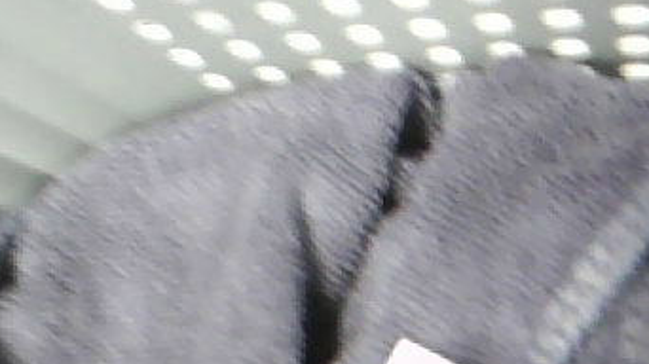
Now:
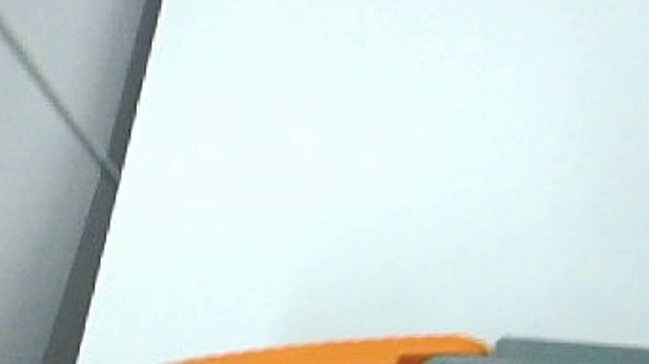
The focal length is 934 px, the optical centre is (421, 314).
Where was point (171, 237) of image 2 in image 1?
out of view
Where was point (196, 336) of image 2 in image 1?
out of view
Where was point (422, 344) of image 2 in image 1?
out of view
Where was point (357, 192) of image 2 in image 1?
out of view
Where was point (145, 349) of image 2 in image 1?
out of view
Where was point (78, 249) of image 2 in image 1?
out of view
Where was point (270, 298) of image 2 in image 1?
out of view
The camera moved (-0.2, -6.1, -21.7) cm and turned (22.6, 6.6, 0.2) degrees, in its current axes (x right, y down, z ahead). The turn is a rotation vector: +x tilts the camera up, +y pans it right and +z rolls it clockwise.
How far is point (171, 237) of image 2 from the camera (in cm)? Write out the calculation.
Match in image 1: out of view, so can't triangulate
Estimated depth ≈ 52.9 cm
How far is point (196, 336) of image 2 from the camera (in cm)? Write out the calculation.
Match in image 1: out of view, so can't triangulate
Estimated depth ≈ 49.6 cm
